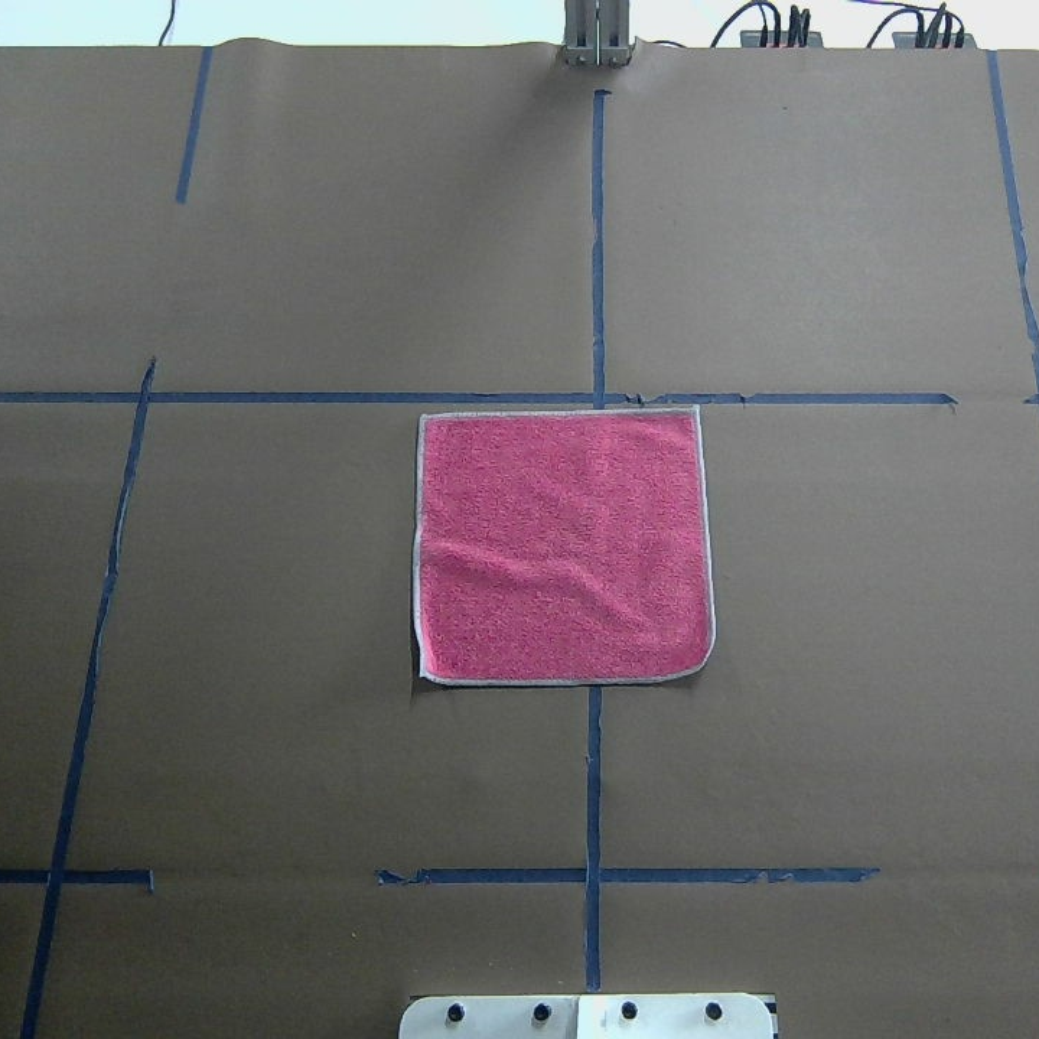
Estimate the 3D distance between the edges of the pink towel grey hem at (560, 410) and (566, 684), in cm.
24.0
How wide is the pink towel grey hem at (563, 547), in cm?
24.7
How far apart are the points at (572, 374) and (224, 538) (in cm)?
33.0
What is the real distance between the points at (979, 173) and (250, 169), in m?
0.71
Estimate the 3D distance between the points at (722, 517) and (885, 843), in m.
0.29
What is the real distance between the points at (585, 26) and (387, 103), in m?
0.21
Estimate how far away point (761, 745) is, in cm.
79.1
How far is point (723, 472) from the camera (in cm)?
87.4
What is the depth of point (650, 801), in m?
0.78
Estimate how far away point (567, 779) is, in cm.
78.2
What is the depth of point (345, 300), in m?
0.93
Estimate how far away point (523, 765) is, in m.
0.79
